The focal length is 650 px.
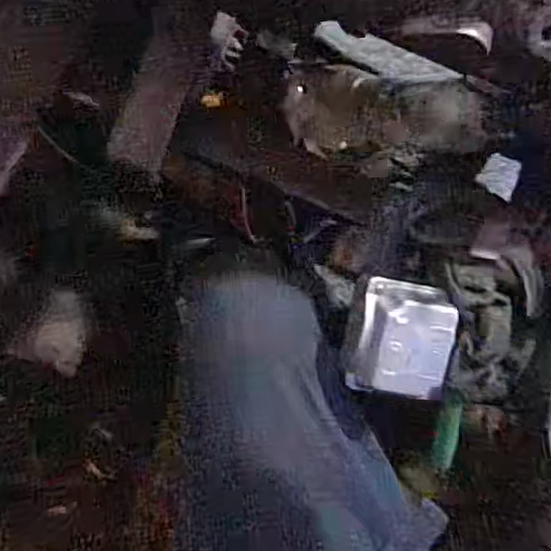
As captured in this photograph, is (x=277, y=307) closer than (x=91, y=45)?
No

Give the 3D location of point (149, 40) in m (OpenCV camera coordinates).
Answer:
(-0.101, -0.189, 0.496)

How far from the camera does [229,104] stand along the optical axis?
1.718 feet

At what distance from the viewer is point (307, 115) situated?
0.525 m

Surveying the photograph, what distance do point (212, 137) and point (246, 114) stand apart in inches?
1.34

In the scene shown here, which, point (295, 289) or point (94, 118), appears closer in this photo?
point (94, 118)

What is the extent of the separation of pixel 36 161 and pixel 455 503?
17.38 inches

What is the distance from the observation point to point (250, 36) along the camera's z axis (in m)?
0.506

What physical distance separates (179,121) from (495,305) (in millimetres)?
284

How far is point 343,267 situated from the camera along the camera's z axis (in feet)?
1.789

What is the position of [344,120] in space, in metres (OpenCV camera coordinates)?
(0.056, -0.126, 0.522)

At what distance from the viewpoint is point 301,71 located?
20.21 inches

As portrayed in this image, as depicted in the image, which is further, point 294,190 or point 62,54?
point 294,190

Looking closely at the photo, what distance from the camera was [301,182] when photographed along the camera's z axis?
0.541 meters

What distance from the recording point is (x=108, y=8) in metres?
0.477

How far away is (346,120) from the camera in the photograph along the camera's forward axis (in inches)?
20.51

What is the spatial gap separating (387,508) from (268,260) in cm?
22.0

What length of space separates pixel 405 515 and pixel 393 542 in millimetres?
23

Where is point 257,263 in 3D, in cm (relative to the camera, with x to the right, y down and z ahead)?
(-1.6, -1.1, 55.3)

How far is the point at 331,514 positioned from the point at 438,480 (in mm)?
98

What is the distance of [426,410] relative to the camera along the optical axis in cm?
57.8
